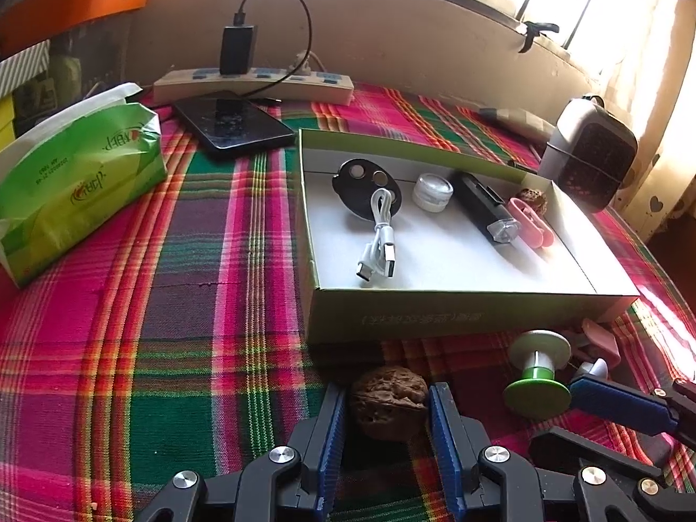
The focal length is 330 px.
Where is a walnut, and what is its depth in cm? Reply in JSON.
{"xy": [387, 399], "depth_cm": 11.0}
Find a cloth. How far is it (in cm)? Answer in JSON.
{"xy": [158, 354], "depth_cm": 11.5}
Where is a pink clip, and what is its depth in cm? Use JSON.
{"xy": [534, 232], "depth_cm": 23.7}
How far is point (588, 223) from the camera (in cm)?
24.1
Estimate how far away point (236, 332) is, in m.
0.133
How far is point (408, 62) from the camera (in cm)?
44.7
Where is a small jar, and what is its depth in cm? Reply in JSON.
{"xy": [431, 194], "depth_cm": 21.8}
